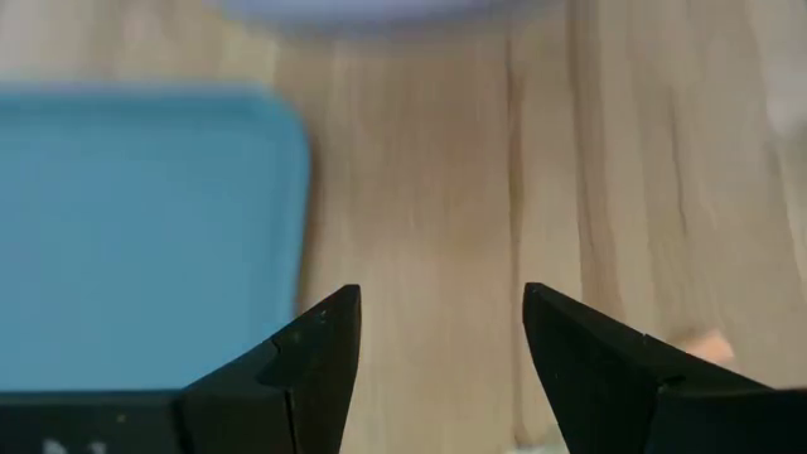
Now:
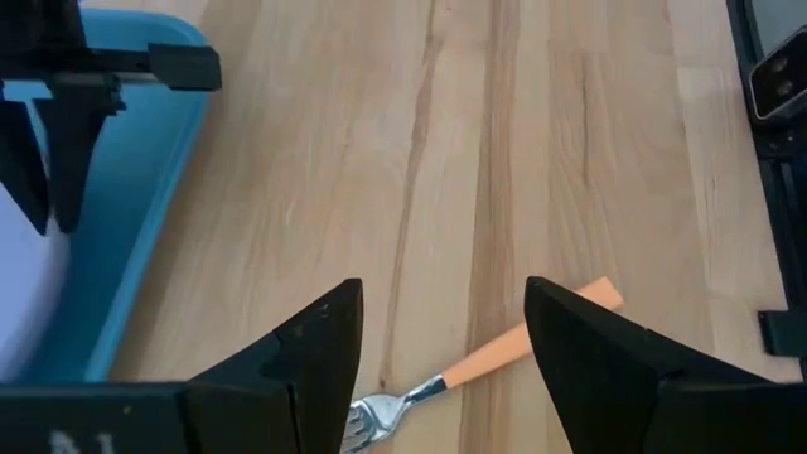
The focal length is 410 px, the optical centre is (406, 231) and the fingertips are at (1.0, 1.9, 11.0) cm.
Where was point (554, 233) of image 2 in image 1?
[659, 285]
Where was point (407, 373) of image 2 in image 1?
[538, 428]
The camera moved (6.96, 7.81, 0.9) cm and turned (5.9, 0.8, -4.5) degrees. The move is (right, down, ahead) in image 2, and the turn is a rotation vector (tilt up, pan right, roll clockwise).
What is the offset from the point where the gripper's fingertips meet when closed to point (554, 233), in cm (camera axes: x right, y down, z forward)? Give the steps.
Same point in image 1: (659, 285)
Lens distortion: small
Corrected for the turn = (659, 285) rotated by (-5.9, -0.8, 4.5) degrees = (650, 348)
Disparity in y = 348 - 233 = 115 px
Pixels from centre = 348 - 231 = 117 px
Depth = (focal length * move down - pixels from centre * move ahead) / disparity = (410 * 7.81 - 117 * 0.9) / 115 = (3202.1 - 105.3) / 115 = 3096.8 / 115 = 26.9 cm
Right of the camera = (x - centre x) * depth / focal length = (554 - 406) * 26.9 / 410 = 9.7 cm
Down from the camera = (y - centre y) * depth / focal length = (233 - 231) * 26.9 / 410 = 0.1 cm
From the fingertips = (right, down, depth) - fingertips = (9.7, 0.1, 26.9) - (1.0, 1.9, 11.0) = (8.7, -1.8, 15.9) cm
Between the fingers? no
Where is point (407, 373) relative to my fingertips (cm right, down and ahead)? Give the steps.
Same point in image 1: (538, 428)
Lens distortion: small
Corrected for the turn = (538, 428) rotated by (-5.9, -0.8, 4.5) degrees = (521, 492)
Disparity in y = 492 - 373 = 119 px
Pixels from centre = 492 - 231 = 261 px
Depth = (focal length * move down - pixels from centre * move ahead) / disparity = (410 * 7.81 - 261 * 0.9) / 119 = (3202.1 - 234.9) / 119 = 2967.2 / 119 = 24.9 cm
Right of the camera = (x - centre x) * depth / focal length = (407 - 406) * 24.9 / 410 = 0.1 cm
Down from the camera = (y - centre y) * depth / focal length = (373 - 231) * 24.9 / 410 = 8.6 cm
From the fingertips = (right, down, depth) - fingertips = (0.1, 8.6, 24.9) - (1.0, 1.9, 11.0) = (-0.9, 6.7, 13.9) cm
Between the fingers? no
